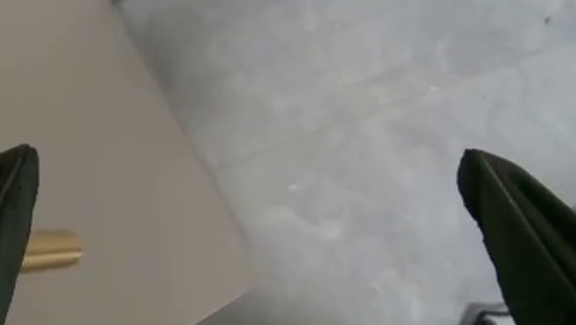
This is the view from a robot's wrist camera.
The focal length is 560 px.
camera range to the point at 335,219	0.692 metres
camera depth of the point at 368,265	0.683 metres
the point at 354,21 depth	0.722 metres
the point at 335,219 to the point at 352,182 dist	0.050 metres
